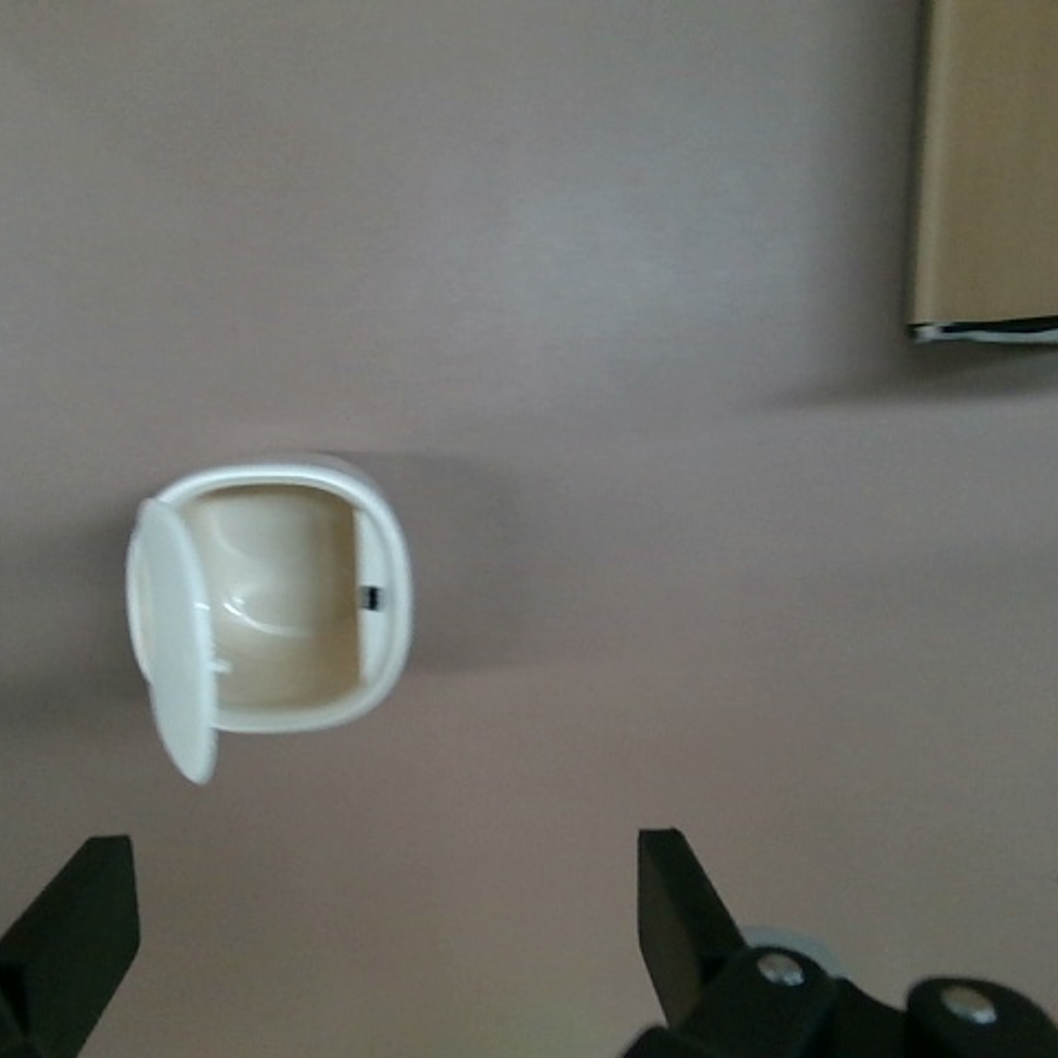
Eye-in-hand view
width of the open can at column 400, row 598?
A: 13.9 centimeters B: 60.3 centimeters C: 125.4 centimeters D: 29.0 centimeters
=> A: 13.9 centimeters
